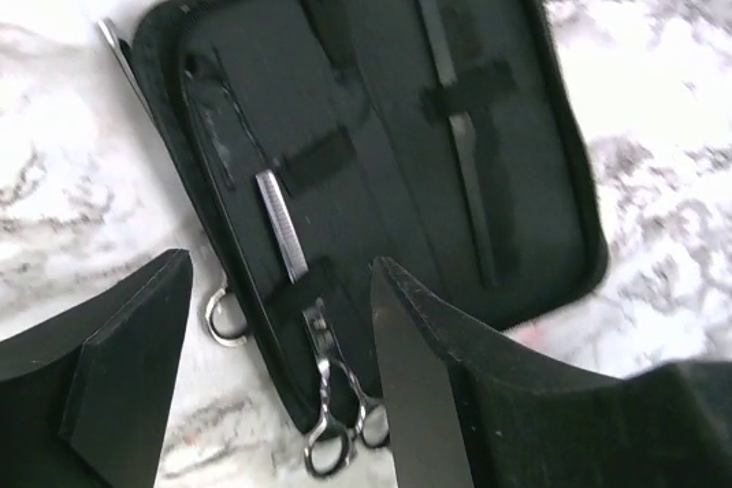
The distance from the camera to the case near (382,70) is 10.0 inches.
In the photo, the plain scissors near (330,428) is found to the right of the gripper.
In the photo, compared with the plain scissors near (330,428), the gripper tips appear higher.
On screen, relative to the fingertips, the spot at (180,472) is lower.
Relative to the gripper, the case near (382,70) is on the right.
